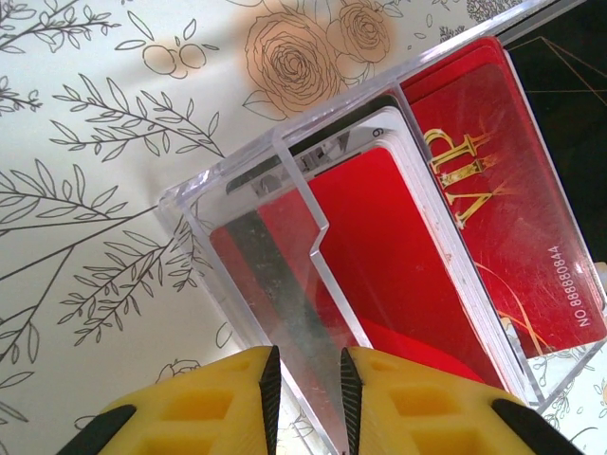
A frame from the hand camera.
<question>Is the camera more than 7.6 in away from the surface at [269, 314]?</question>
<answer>Nope</answer>
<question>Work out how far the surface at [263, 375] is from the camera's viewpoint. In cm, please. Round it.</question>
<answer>It's about 8 cm away.</answer>
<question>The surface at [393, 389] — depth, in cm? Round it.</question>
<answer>I'd say 7 cm.</answer>
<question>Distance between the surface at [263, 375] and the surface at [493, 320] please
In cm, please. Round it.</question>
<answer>6 cm</answer>
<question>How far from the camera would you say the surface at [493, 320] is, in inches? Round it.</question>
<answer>I'd estimate 4 in.</answer>
